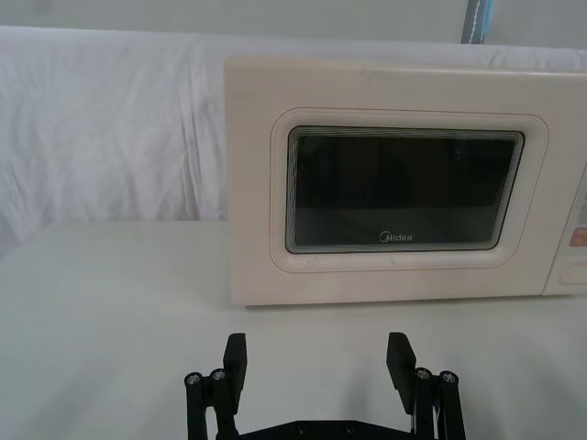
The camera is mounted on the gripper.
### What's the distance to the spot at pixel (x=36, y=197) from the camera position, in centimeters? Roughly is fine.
I'd estimate 66 cm.

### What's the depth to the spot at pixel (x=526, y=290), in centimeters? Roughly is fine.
Maybe 41 cm.

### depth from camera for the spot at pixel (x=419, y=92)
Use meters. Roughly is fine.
Close to 0.31 m.

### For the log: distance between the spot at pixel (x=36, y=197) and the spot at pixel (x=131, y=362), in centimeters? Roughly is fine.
About 49 cm apart.

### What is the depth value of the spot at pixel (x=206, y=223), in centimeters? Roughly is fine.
About 63 cm.

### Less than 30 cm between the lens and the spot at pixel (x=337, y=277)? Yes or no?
no

